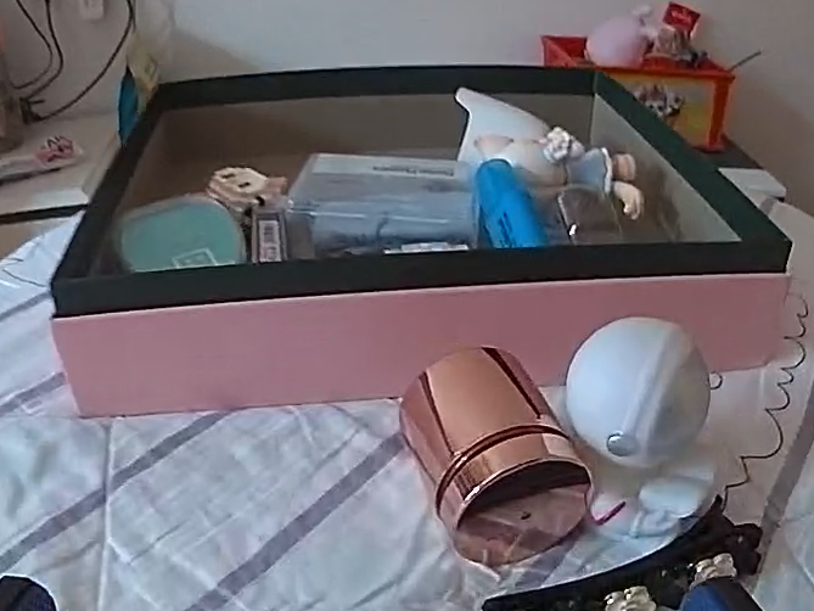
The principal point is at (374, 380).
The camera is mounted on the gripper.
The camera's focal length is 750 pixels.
Estimate where the rose-gold cup is relative to the camera in 3D, returning x, y, z in inches with axes x forward, y right, z down.
(7.8, 1.5, 1.1)
